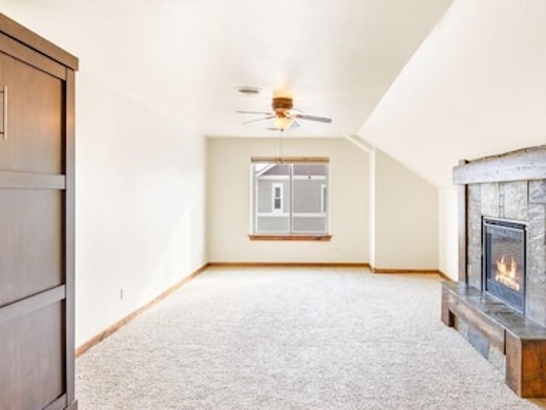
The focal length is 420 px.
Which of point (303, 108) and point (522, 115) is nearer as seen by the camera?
point (522, 115)

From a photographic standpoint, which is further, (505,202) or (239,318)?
(239,318)

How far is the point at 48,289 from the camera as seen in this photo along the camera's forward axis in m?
2.40

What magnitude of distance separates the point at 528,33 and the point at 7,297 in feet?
9.03

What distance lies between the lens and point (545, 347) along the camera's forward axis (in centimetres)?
263

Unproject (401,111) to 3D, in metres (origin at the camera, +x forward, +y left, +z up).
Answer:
(4.26, -1.35, 0.98)

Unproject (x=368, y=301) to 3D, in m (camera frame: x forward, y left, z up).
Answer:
(5.18, -1.20, -1.19)

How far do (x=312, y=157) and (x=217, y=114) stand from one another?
8.52 feet

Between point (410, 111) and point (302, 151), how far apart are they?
11.9 feet

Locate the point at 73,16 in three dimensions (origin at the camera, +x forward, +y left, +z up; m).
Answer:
(2.53, 1.13, 1.09)

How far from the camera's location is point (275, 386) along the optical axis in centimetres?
299

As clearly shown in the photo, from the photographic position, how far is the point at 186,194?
655 centimetres

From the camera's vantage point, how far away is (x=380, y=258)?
22.7ft

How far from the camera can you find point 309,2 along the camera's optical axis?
216cm

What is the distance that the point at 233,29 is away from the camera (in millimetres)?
2572

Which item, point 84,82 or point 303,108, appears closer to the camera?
point 84,82

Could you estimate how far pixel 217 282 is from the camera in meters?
6.48

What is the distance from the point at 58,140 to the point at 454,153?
3.65m

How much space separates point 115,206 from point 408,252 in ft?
15.2

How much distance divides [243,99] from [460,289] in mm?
2937

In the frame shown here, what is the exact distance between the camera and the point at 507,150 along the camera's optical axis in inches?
131

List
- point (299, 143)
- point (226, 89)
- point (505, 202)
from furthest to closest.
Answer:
point (299, 143)
point (226, 89)
point (505, 202)

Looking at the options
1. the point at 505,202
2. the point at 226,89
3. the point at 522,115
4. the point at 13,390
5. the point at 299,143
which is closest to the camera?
the point at 13,390
